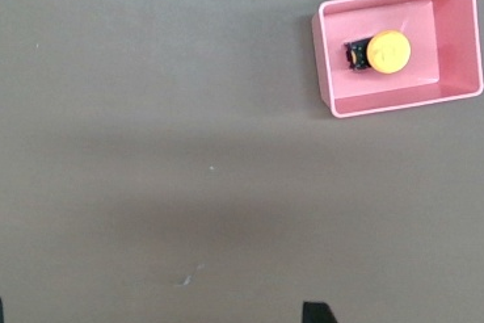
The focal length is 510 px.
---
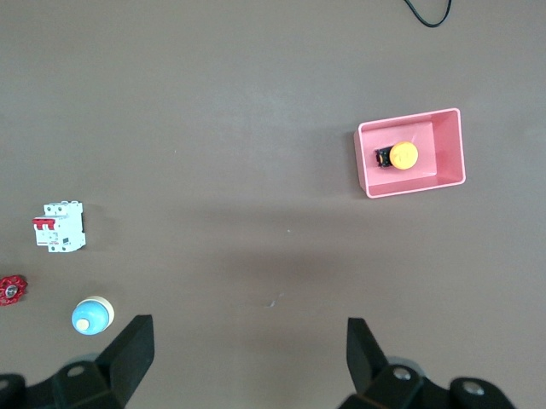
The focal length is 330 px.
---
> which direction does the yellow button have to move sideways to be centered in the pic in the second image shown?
Left.
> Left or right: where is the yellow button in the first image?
Right.
